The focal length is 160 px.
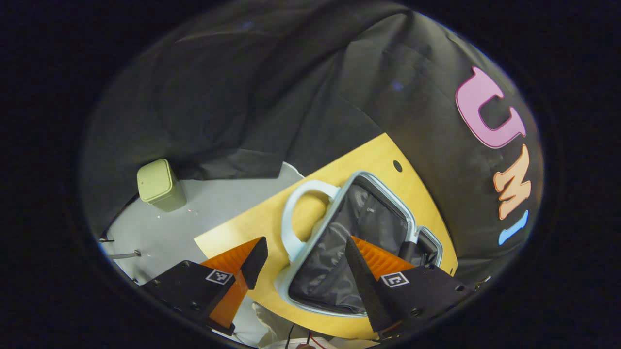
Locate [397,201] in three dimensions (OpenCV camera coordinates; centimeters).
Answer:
(19.3, 6.3, 30.4)

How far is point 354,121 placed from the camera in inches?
25.72

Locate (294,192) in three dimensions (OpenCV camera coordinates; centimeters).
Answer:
(-2.4, 2.6, 23.1)

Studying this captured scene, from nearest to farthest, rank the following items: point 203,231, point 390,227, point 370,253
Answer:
point 370,253, point 390,227, point 203,231

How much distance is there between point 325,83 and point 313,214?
61.3 centimetres

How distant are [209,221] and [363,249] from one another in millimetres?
792

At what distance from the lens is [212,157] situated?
60.3 cm

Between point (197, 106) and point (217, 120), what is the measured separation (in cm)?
11.1

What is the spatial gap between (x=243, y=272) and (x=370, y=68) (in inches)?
28.81

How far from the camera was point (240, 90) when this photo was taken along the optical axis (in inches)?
15.52

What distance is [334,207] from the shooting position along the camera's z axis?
8.74 inches

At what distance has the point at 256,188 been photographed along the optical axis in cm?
84.3

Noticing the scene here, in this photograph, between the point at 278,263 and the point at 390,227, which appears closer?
the point at 278,263

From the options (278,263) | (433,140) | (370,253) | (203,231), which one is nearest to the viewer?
(370,253)

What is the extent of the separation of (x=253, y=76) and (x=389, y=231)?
61.0 cm

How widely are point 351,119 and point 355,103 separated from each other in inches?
3.63

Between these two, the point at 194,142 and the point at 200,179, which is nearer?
the point at 194,142

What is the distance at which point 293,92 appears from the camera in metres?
0.531

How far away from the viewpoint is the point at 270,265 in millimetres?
190

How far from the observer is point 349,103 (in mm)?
610

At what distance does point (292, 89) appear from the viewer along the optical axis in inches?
20.30

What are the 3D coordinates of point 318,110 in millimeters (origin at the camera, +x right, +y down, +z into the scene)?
(40, -368, 696)

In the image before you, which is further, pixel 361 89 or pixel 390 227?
pixel 361 89
